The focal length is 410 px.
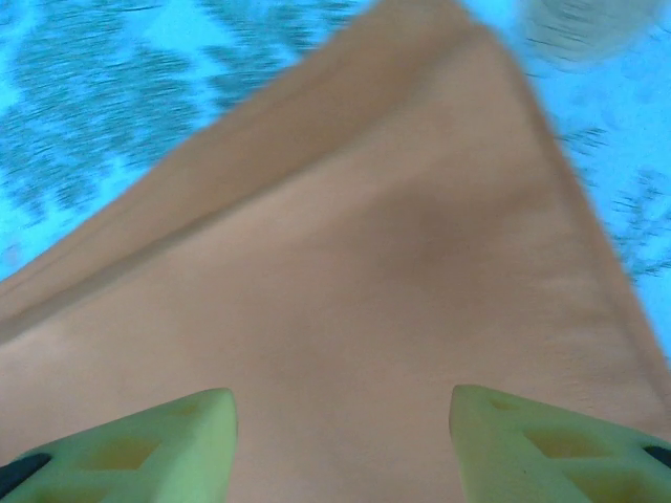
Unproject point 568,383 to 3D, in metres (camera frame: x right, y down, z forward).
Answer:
(0.083, 0.048, 0.146)

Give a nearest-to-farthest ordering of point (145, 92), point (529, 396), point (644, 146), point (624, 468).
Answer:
point (624, 468) → point (644, 146) → point (529, 396) → point (145, 92)

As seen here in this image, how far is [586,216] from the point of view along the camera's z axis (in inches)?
5.23

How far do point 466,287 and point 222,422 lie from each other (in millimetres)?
100

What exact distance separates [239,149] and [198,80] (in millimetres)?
34

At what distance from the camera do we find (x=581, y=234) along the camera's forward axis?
135 mm

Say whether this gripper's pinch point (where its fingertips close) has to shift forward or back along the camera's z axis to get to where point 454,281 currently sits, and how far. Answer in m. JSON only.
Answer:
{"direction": "forward", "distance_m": 0.059}

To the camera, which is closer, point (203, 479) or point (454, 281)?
point (203, 479)

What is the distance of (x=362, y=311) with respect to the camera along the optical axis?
0.551 ft

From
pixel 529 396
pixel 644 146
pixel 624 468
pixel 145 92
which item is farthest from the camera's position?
pixel 145 92

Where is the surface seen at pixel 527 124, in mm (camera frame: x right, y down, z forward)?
(62, -41, 133)

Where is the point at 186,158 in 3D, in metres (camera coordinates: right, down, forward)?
(-0.068, -0.041, 0.181)

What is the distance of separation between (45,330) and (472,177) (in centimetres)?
25.3

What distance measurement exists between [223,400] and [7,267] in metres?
0.23

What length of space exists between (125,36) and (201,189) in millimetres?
75

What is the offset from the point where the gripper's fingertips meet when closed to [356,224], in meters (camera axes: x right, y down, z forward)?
(0.006, -0.046, 0.067)

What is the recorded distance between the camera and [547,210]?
13.6 cm

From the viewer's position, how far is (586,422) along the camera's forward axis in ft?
0.23

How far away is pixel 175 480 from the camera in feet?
0.20

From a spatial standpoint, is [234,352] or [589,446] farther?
[234,352]

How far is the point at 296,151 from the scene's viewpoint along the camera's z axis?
0.16 metres

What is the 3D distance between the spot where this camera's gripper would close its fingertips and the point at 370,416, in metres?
0.09

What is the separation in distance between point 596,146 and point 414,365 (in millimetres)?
101

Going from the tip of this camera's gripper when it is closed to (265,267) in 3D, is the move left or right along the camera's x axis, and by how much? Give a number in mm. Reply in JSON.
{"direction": "left", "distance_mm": 33}

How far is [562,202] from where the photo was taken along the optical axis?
13.4cm

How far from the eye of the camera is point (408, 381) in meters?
0.17

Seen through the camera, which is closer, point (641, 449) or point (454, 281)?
point (641, 449)
